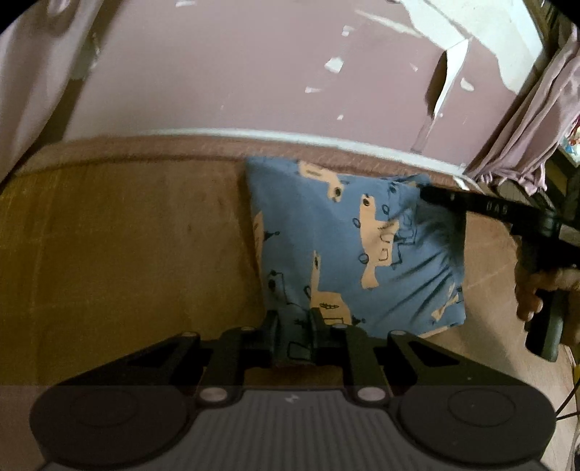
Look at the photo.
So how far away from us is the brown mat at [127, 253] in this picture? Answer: 17.7 centimeters
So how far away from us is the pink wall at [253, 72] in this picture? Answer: 28.0 centimeters
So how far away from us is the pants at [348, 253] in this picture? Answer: 21.2 centimeters
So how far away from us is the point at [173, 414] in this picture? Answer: 4.8 centimeters
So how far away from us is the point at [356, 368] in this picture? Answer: 7.2 centimeters
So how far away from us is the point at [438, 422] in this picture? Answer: 4.3 centimeters
